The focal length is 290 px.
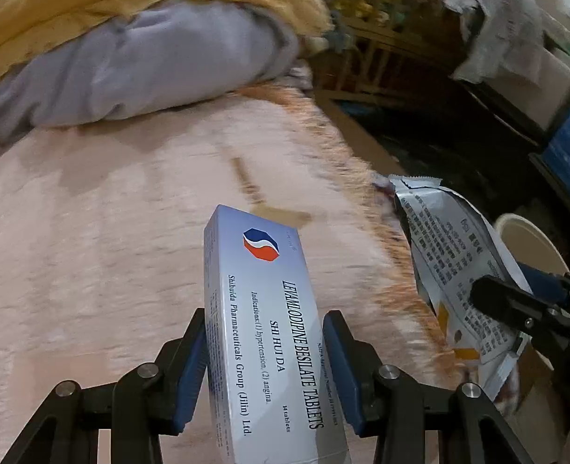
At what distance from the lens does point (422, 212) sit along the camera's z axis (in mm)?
131

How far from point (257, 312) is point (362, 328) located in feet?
0.380

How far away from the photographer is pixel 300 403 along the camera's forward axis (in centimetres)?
8.5

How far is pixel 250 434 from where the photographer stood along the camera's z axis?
0.231ft

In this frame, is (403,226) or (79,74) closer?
(403,226)

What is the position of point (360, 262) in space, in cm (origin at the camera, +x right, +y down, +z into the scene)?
(6.1, 2.4, 22.6)

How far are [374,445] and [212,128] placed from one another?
0.327m

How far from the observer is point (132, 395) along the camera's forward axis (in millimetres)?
61

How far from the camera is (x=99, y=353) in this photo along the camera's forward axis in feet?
0.518

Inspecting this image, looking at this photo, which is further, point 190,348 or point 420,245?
point 420,245

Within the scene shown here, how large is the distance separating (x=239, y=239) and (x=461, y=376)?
0.197m

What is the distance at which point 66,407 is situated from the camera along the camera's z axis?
0.163ft

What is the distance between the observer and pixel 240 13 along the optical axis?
277 mm

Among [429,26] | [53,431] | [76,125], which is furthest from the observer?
[429,26]

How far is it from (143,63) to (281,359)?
0.948 feet

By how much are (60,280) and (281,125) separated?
0.905ft

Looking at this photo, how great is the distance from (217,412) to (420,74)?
1.393 metres

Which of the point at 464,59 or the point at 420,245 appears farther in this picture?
the point at 464,59

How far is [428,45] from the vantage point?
92.4 cm

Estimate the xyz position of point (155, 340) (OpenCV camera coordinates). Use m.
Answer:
(-0.087, 0.073, 0.171)

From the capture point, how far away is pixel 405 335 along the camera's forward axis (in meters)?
0.190

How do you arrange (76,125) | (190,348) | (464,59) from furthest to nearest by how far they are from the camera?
(464,59) → (76,125) → (190,348)

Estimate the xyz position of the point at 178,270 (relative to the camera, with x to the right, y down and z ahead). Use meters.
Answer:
(-0.081, 0.028, 0.207)
